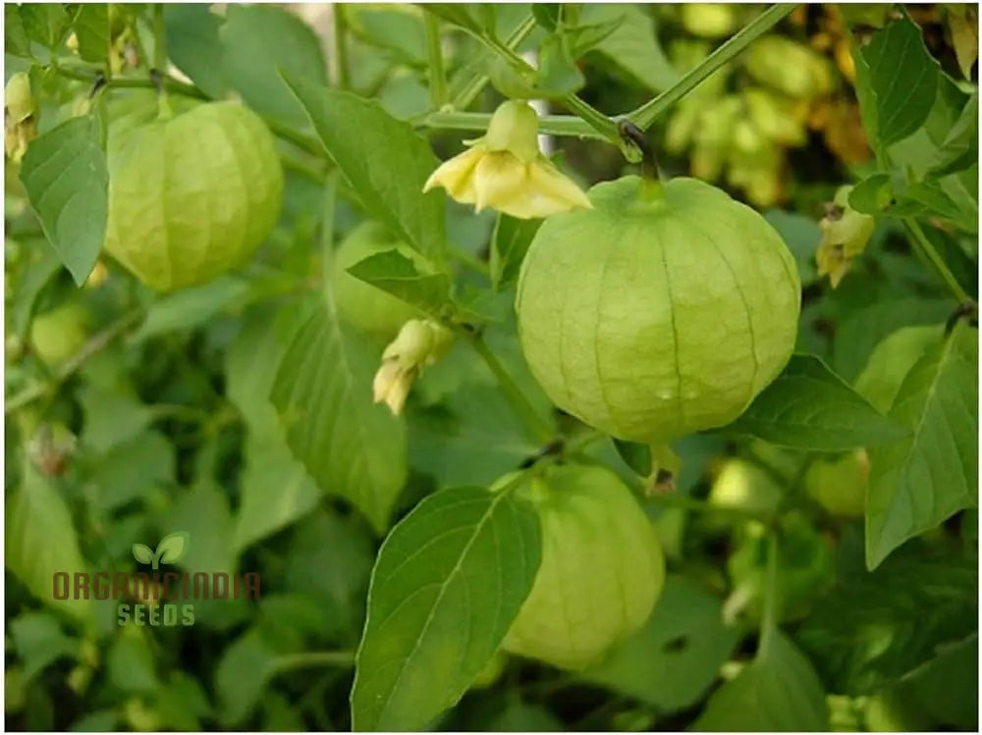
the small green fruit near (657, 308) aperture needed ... 42 mm
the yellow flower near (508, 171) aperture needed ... 22 mm
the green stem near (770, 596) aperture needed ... 3 mm
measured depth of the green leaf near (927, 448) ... 328 mm
